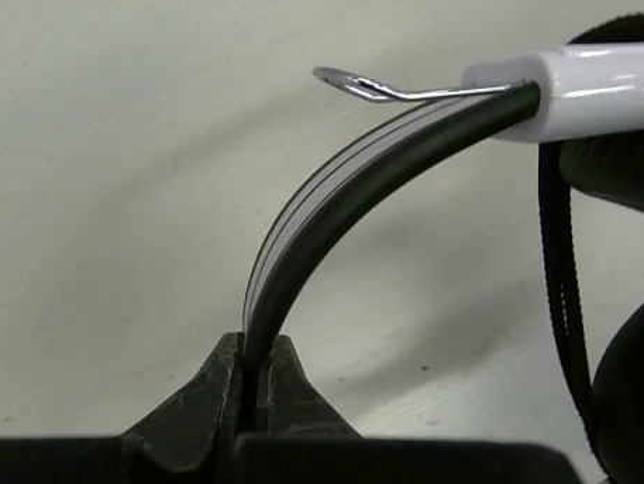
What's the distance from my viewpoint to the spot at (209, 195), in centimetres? Approximately 30.3 cm.
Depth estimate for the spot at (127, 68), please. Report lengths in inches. 11.9 in or so.
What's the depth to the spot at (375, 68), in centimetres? Roughly 31.6 cm from the viewpoint.
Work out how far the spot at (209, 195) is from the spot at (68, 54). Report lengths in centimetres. roughly 10.9 cm
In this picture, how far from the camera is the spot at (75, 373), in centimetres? 29.1 cm.
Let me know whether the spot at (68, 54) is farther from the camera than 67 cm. no
